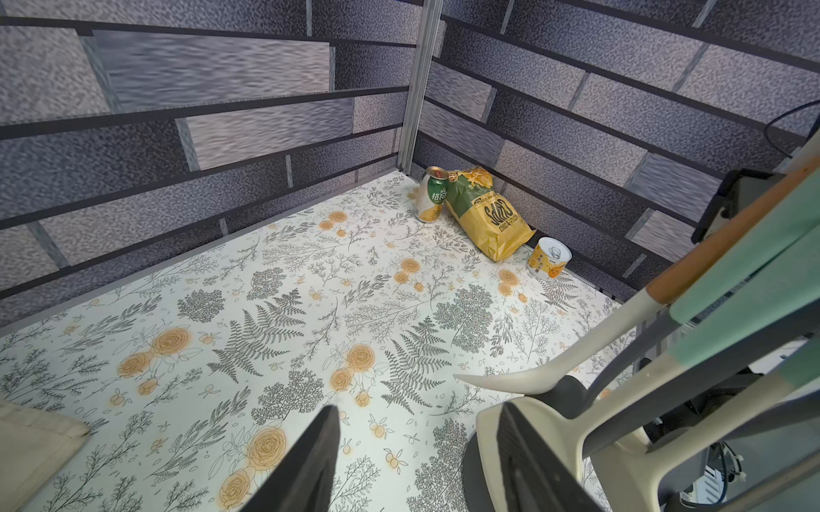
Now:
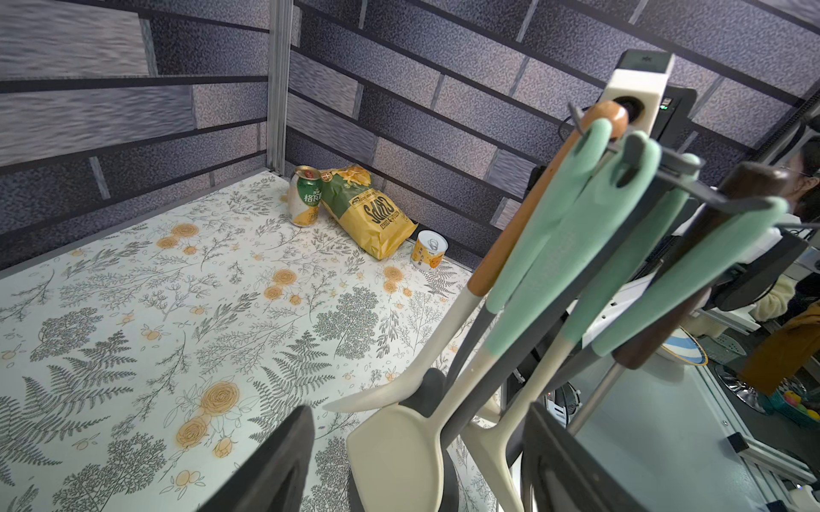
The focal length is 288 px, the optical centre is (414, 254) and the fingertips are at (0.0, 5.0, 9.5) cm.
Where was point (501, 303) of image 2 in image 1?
[692, 313]
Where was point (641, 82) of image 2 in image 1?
out of view
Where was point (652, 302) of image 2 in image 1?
out of view
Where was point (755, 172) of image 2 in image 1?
out of view
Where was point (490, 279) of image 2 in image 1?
[681, 286]
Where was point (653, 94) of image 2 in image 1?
out of view
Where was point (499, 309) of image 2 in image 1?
[687, 318]
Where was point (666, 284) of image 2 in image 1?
out of view
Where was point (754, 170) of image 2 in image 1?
out of view
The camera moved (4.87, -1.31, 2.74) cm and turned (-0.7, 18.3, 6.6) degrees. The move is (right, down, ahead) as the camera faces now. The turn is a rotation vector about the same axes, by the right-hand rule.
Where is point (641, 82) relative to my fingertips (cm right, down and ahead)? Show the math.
In image 1: out of view, so can't triangulate
Estimated depth ≈ 17.7 cm
Right of the camera ≈ 14.0 cm
Down from the camera ≈ -9.9 cm
Offset = (right, down, depth) - fingertips = (14.0, -9.9, 17.7) - (0.0, 5.0, 9.5) = (14.0, -14.9, 8.2) cm
Between the fingers? no
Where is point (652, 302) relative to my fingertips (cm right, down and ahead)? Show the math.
In image 1: out of view, so can't triangulate
Estimated depth ≈ 15.1 cm
Right of the camera = (x - centre x) * depth / focal length = (652 - 414) * 15.1 / 288 = 12.5 cm
Down from the camera = (y - centre y) * depth / focal length = (302 - 254) * 15.1 / 288 = 2.5 cm
Offset = (right, down, depth) - fingertips = (12.5, 2.5, 15.1) - (0.0, 5.0, 9.5) = (12.5, -2.5, 5.6) cm
Between the fingers? no
